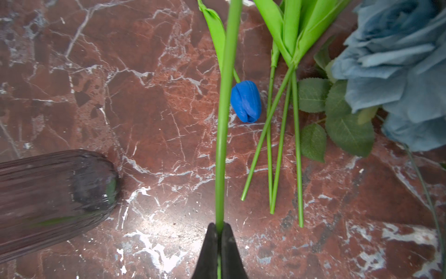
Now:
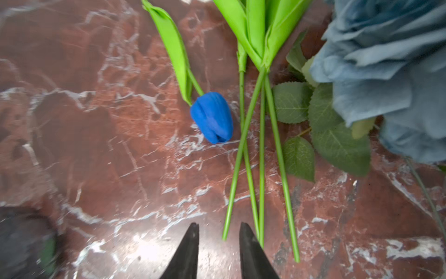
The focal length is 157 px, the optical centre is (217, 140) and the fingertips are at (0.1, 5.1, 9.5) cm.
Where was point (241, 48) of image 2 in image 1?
[275, 47]
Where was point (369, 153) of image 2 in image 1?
[374, 142]
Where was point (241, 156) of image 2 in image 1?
[264, 136]
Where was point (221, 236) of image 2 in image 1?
[240, 197]
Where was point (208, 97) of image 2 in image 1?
[245, 83]
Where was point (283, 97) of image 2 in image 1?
[306, 90]
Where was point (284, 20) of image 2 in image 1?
[315, 26]
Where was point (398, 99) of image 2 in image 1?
[393, 94]
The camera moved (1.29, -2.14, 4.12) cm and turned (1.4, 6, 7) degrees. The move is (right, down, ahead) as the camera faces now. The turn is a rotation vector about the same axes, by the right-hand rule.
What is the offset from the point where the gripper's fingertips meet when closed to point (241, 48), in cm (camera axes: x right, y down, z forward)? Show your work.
In image 1: (275, 47)
Lens distortion: small
With the camera's turn undone = (275, 47) rotated by (-1.4, -6, -7) degrees = (245, 50)
Disparity in x = 245 - 241 = 4 px, too small to triangulate
Estimated depth ≈ 15.4 cm
Right of the camera ≈ 2.3 cm
Down from the camera ≈ -8.4 cm
From the fingertips = (right, down, depth) - fingertips = (2.3, -8.4, 15.4) - (0.1, 5.1, 9.5) = (2.2, -13.5, 5.9) cm
If I closed now, would that point be between the fingertips? no
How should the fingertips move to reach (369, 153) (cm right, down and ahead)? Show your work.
In image 1: (374, 142)
Lens distortion: small
With the camera's turn undone = (374, 142) rotated by (-1.4, -6, -7) degrees = (343, 129)
Disparity in x = 343 - 369 = -26 px
Pixels from centre = 343 - 217 = 126 px
Depth = (focal length × move right - pixels from centre × move ahead) / disparity = (157 × 1.29 - 126 × 4.12) / (-26) = (202.53 - 519.12) / (-26) = -316.59 / (-26) = 12.2 cm
Right of the camera = (x - centre x) × depth / focal length = (369 - 217) × 12.2 / 157 = 11.8 cm
Down from the camera = (y - centre y) × depth / focal length = (153 - 140) × 12.2 / 157 = 1.0 cm
From the fingertips = (right, down, depth) - fingertips = (11.8, 1.0, 12.2) - (0.1, 5.1, 9.5) = (11.7, -4.1, 2.7) cm
If I closed now, would that point be between the fingertips? no
